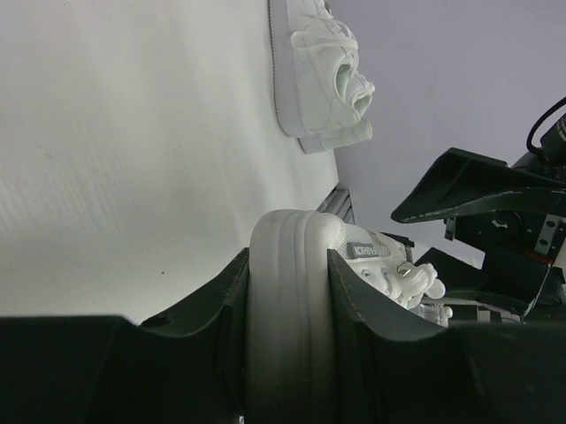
The surface at column 81, row 64 to the surface at column 179, row 16, how far? About 12.9 centimetres
Measure how much further back the surface at column 372, row 75 is relative to the surface at column 179, row 16. About 42.9 centimetres
Which object lies further away from the lens, the surface at column 87, row 234 or the surface at column 290, row 70? The surface at column 290, row 70
Depth estimate for the surface at column 138, row 390, please. About 4.6 centimetres
Pick the farther one: the surface at column 40, row 273 or the surface at column 81, row 64. The surface at column 81, row 64
